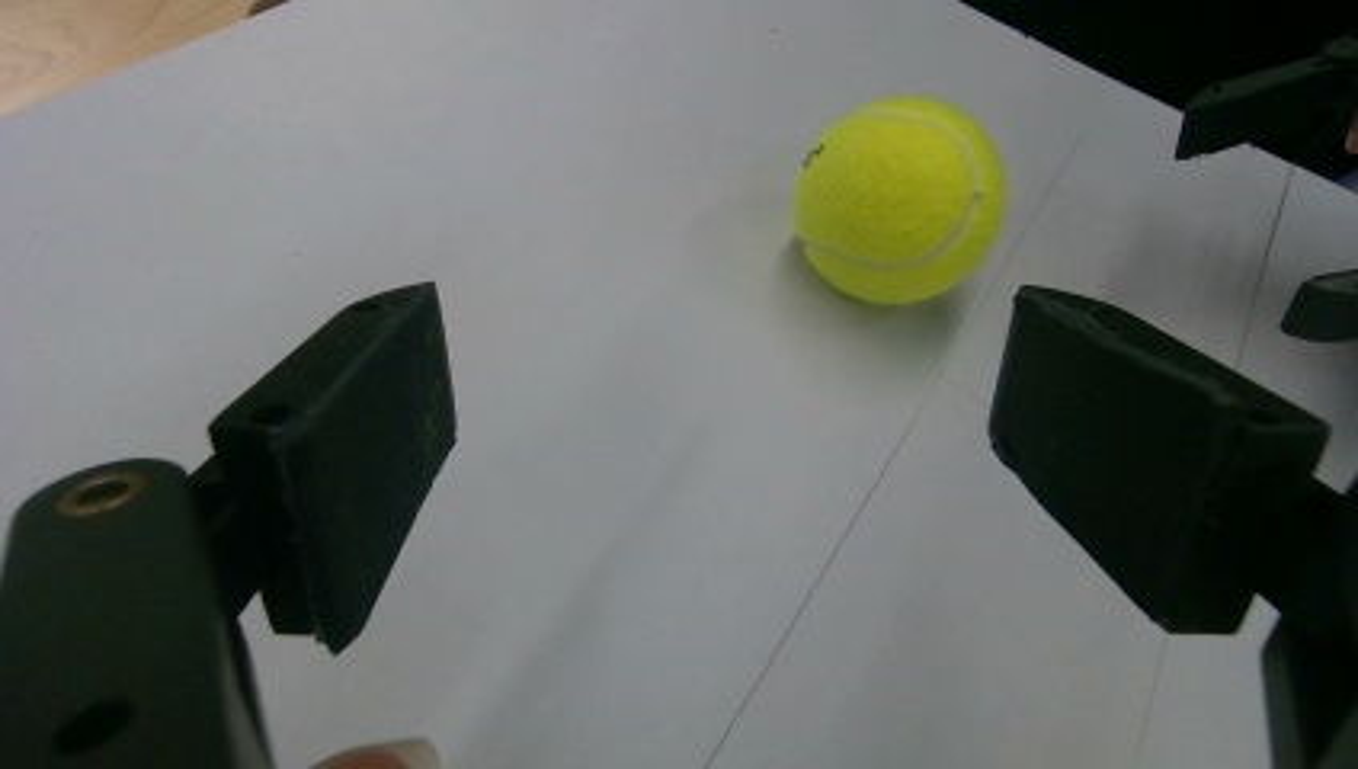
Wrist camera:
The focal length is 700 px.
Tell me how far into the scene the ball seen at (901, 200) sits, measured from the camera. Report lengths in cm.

20.2

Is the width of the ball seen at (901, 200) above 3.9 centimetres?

yes

